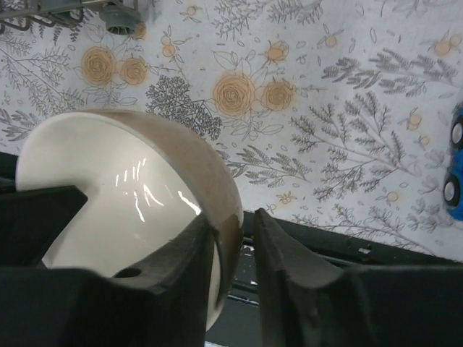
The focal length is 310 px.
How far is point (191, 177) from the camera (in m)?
0.127
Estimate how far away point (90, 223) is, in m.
0.181
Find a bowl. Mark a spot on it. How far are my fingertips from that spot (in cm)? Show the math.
Where the fingertips would meet: at (233, 215), depth ≈ 14.9 cm
Bowl: at (150, 173), depth ≈ 18.5 cm
Ahead = object depth − fingertip depth = 18.5 − 14.9 = 3.6 cm
Right of the fingertips ≈ -4.9 cm
Down from the fingertips ≈ -2.0 cm
Total distance = √(ahead² + right² + down²) = √(3.6² + (-4.9)² + (-2.0)²) = 6.4 cm
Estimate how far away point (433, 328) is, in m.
0.030
